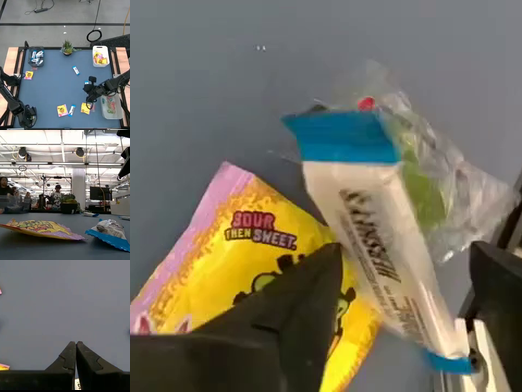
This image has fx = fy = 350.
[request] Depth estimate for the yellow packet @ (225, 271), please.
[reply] 93 mm
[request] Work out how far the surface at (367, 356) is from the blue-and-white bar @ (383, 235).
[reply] 70 mm
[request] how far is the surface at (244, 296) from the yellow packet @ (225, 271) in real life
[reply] 9 mm
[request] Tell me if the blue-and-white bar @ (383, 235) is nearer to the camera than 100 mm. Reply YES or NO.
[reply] YES
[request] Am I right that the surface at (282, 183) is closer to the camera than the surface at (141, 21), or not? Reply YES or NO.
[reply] NO
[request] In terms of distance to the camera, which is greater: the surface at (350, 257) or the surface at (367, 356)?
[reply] the surface at (367, 356)
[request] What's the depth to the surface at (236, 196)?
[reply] 91 mm
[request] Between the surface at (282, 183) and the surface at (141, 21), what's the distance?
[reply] 50 mm
